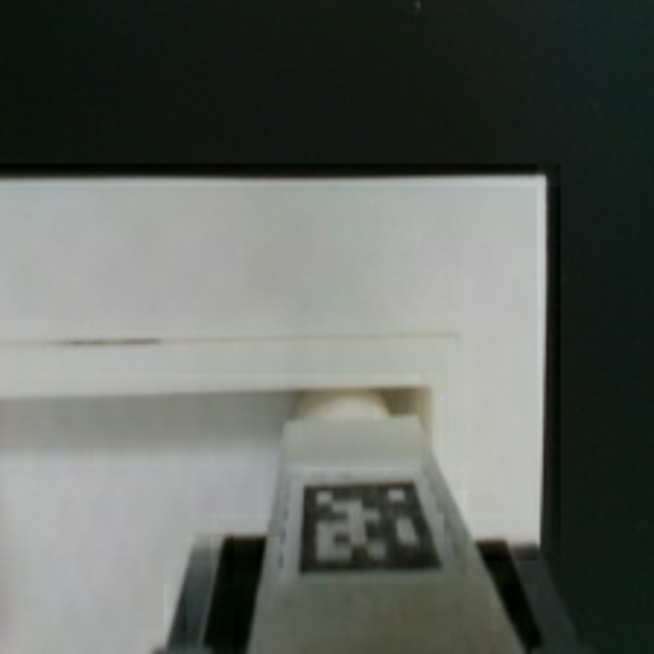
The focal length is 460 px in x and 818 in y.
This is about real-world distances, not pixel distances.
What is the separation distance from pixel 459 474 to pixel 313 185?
0.168 ft

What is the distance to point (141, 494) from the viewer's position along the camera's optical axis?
13.2cm

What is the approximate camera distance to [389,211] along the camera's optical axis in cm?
10.4

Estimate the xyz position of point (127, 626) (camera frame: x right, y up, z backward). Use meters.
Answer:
(-0.060, -0.050, -0.136)

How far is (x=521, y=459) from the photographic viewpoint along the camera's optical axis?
10.9 centimetres

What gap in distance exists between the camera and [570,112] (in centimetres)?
13.3

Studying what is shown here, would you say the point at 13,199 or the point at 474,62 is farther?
the point at 474,62

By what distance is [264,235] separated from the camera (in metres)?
0.103

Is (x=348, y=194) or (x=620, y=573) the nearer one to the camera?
(x=348, y=194)

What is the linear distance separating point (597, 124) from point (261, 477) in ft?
0.371

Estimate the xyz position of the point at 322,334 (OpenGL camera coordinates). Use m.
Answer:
(-0.002, -0.002, -0.105)

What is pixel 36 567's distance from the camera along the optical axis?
0.133 meters

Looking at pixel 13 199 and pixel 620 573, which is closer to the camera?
pixel 13 199

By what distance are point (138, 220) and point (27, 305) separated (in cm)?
2.7

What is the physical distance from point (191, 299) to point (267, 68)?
0.046m

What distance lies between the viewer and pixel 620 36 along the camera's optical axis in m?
0.132

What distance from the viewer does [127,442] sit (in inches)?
5.15

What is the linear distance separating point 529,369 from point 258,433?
73 millimetres

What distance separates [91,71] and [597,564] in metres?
0.169

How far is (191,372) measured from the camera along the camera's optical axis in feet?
0.344

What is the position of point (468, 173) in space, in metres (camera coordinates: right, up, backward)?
(0.039, 0.024, -0.133)
